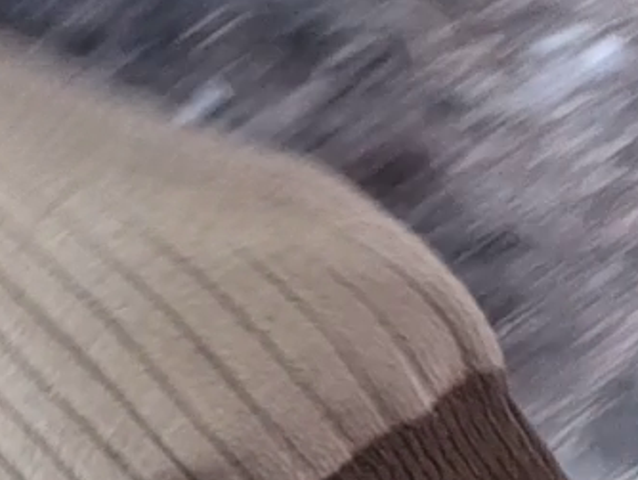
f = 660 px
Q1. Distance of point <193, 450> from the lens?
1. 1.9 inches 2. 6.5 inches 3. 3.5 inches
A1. 3

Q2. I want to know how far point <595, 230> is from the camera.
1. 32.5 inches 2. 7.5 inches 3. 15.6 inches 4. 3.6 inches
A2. 4

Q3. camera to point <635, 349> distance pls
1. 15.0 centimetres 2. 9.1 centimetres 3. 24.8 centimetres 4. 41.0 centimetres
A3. 2

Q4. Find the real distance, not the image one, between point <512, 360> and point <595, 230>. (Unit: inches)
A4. 0.9 inches.

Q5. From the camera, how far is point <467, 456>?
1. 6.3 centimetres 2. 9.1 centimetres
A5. 2

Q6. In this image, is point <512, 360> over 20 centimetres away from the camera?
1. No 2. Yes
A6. 1

